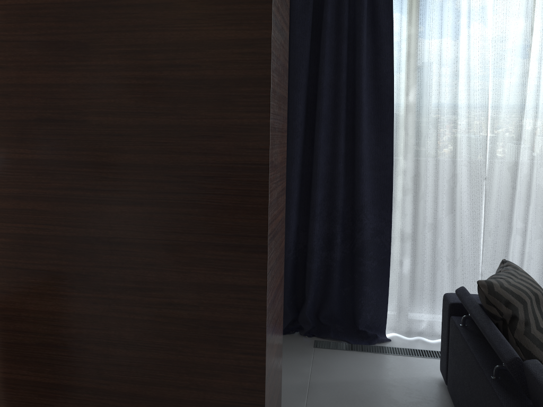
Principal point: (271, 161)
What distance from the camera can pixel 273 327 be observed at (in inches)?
69.8

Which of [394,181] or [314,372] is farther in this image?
[394,181]

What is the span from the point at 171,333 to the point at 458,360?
1474mm

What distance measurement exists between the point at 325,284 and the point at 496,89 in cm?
172

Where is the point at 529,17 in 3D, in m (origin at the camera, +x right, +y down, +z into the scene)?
(1.62, -0.91, 2.94)

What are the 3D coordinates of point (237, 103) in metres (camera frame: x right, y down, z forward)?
(-0.11, -0.20, 1.58)

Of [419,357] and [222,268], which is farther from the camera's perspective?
[419,357]

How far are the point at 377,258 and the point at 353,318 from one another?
46cm

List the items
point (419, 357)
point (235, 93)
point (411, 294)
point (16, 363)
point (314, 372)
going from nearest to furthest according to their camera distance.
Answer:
point (235, 93) < point (16, 363) < point (314, 372) < point (419, 357) < point (411, 294)

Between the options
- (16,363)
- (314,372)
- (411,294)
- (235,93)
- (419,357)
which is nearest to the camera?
(235,93)

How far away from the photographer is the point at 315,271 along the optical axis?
10.5ft

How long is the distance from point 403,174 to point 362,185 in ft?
1.04

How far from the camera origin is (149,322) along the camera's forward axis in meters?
1.67

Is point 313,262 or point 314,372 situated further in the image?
point 313,262

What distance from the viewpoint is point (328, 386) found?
2.60m

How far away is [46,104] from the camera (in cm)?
169

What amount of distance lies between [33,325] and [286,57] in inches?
56.1

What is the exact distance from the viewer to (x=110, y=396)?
5.63ft

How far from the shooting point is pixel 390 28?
10.0 feet

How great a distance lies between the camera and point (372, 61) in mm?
3118

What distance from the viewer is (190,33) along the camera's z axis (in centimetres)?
159

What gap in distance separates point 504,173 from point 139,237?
246 centimetres

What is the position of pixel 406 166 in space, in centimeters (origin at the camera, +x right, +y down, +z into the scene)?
(92, 3, 319)
